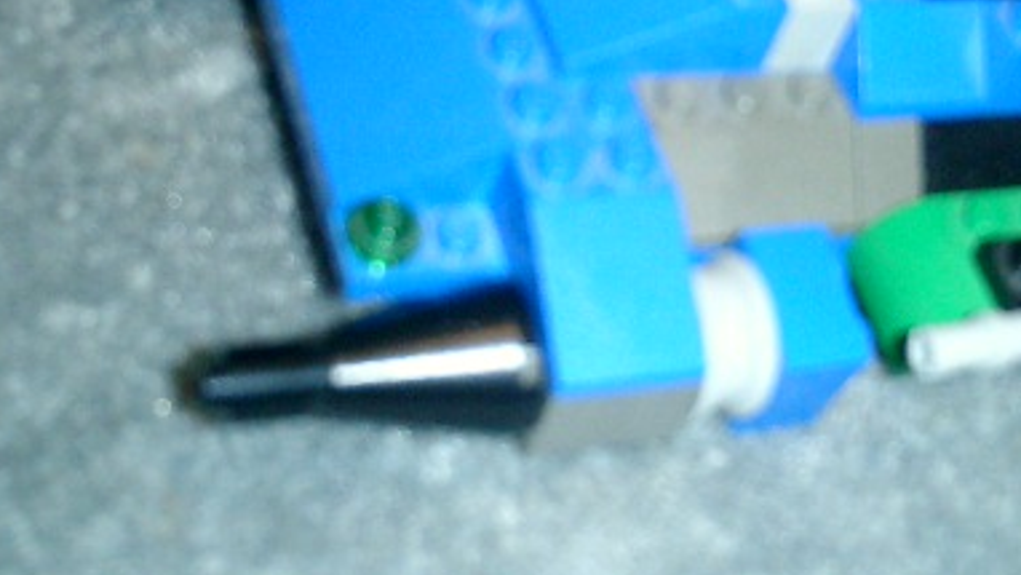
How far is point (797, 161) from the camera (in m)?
0.190
